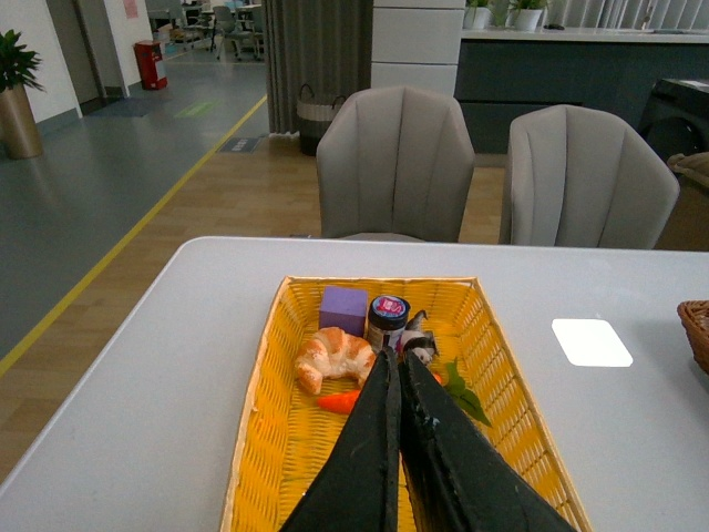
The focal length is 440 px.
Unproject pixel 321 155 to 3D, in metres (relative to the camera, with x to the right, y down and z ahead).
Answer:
(-0.086, -0.313, 1.192)

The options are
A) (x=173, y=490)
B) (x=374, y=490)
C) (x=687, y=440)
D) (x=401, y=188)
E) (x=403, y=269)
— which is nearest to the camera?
(x=374, y=490)

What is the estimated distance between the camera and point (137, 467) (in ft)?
1.469

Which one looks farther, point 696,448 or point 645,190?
point 645,190

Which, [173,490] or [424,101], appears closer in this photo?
[173,490]

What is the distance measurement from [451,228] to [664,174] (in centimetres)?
54.1

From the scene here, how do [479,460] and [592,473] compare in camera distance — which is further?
[592,473]

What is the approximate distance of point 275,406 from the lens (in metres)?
0.466

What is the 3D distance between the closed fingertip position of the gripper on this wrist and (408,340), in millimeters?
459

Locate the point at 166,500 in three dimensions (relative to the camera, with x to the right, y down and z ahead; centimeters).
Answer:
(-17.8, 21.8, 41.8)

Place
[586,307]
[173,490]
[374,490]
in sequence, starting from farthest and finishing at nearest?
[586,307] > [173,490] > [374,490]

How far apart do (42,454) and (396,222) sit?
1.042 meters

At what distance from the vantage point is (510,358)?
493 millimetres

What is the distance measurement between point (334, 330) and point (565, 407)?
28.9 centimetres

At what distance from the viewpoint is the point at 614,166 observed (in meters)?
1.149

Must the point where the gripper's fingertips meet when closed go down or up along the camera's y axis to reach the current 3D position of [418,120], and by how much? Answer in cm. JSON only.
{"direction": "up", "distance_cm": 42.0}

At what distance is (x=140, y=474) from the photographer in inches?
17.34

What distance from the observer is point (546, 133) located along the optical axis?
1.108m

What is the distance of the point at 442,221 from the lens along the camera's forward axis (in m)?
1.230

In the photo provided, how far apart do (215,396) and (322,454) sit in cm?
16.2

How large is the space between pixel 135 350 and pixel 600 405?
598 millimetres

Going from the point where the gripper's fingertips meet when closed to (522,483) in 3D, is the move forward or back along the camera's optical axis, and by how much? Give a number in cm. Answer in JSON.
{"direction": "back", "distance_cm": 3.8}

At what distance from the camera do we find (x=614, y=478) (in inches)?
17.37

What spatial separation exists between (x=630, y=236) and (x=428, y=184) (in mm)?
570

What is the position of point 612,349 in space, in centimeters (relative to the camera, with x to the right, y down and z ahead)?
(35.8, 10.8, 60.7)

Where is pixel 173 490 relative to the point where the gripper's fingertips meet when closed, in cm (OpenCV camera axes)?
(-18.4, 19.1, 32.4)

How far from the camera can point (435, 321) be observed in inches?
24.82
